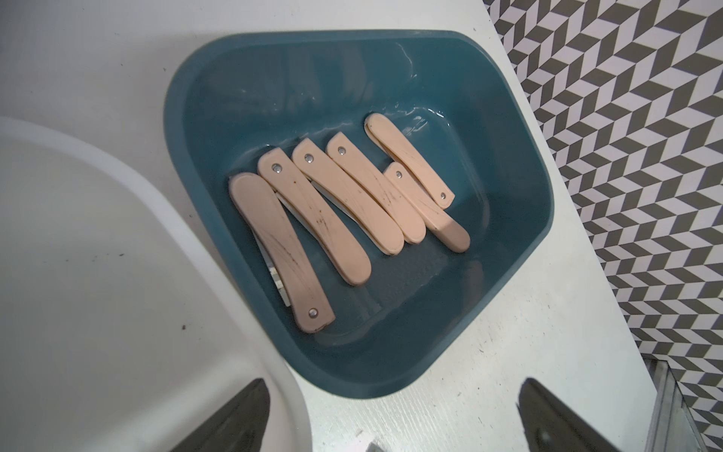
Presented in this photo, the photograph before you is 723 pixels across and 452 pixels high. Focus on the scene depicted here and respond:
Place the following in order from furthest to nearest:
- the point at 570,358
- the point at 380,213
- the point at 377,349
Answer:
the point at 570,358 → the point at 380,213 → the point at 377,349

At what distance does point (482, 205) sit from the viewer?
265 millimetres

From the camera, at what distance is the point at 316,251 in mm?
176

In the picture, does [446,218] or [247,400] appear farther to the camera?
[446,218]

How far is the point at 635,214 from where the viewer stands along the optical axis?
16.04 inches

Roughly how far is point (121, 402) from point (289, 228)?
10.7 centimetres

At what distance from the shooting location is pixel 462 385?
0.704ft

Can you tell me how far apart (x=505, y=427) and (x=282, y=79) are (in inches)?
11.97

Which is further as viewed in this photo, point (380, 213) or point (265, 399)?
point (380, 213)

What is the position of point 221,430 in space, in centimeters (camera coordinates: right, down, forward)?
(-4.4, 4.8, 6.8)

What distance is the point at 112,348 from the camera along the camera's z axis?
113 millimetres

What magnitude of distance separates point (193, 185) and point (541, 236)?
0.229 metres

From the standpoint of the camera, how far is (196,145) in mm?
112

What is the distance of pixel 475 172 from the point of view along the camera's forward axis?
269 millimetres

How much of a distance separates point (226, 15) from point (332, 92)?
9.2 centimetres

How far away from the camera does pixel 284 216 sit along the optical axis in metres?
0.164

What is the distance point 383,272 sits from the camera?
0.650ft

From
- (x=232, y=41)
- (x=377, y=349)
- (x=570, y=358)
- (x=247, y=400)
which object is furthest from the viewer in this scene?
(x=570, y=358)

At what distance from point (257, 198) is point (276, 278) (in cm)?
4.9

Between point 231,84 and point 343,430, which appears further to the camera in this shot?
point 343,430

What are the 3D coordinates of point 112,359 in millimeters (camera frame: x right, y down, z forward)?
(-122, 48, 113)

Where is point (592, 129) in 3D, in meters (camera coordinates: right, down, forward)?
(0.333, -0.172, 0.407)

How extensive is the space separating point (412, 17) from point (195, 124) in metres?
0.279
